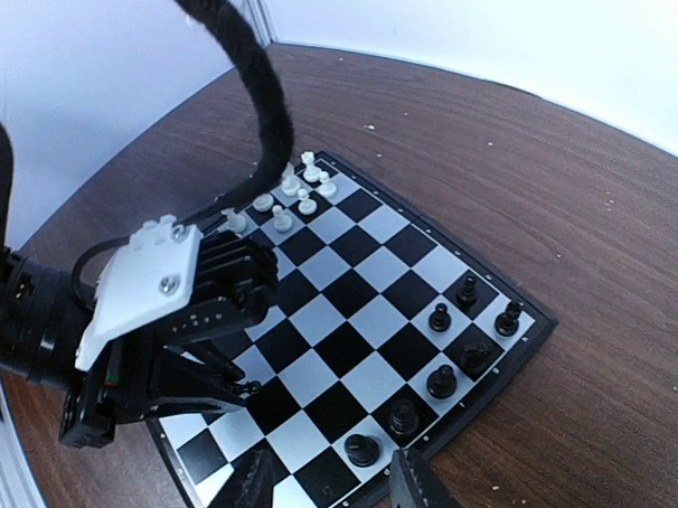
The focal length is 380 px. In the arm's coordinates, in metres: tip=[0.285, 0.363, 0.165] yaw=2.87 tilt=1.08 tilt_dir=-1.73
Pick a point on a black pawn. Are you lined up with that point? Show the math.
Black pawn: pixel (360, 448)
Spot straight below the gripper: (378, 493)
Offset right in the image ≈ -0.008 m
Offset up in the image ≈ 0.028 m
Image right, in the arm's axes = (cos(yaw), sin(yaw)) = (cos(2.87), sin(2.87)) = (-0.963, 0.268)
Image up, in the arm's axes = (-sin(yaw), cos(yaw)) = (-0.268, -0.963)
Move = offset right × image right + offset up × image up = -0.008 × (-0.963, 0.268) + 0.028 × (-0.268, -0.963) = (0.000, -0.029) m
New position = tip + move = (0.285, 0.363) + (0.000, -0.029) = (0.285, 0.334) m
Distance to move = √(0.000² + (-0.029)²) = 0.029 m
Lined up (within 0.02 m)? 0.029 ≥ 0.02, so no
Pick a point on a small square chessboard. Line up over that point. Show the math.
Small square chessboard: pixel (346, 346)
Spot straight below the gripper: (378, 493)
Offset right in the image ≈ -0.016 m
Offset up in the image ≈ 0.101 m
Image right, in the arm's axes = (cos(yaw), sin(yaw)) = (cos(2.87), sin(2.87)) = (-0.963, 0.268)
Image up, in the arm's axes = (-sin(yaw), cos(yaw)) = (-0.268, -0.963)
Move = offset right × image right + offset up × image up = -0.016 × (-0.963, 0.268) + 0.101 × (-0.268, -0.963) = (-0.012, -0.102) m
New position = tip + move = (0.285, 0.363) + (-0.012, -0.102) = (0.273, 0.261) m
Distance to move = √((-0.012)² + (-0.102)²) = 0.103 m
Lined up to begin with (within 0.02 m)? 0.103 ≥ 0.02, so no
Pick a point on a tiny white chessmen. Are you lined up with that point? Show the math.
Tiny white chessmen: pixel (281, 223)
Spot straight below the gripper: (378, 493)
Offset right in the image ≈ -0.067 m
Offset up in the image ≈ 0.220 m
Image right, in the arm's axes = (cos(yaw), sin(yaw)) = (cos(2.87), sin(2.87)) = (-0.963, 0.268)
Image up, in the arm's axes = (-sin(yaw), cos(yaw)) = (-0.268, -0.963)
Move = offset right × image right + offset up × image up = -0.067 × (-0.963, 0.268) + 0.220 × (-0.268, -0.963) = (0.006, -0.230) m
New position = tip + move = (0.285, 0.363) + (0.006, -0.230) = (0.291, 0.133) m
Distance to move = √(0.006² + (-0.230)²) = 0.230 m
Lined up (within 0.02 m)? 0.230 ≥ 0.02, so no
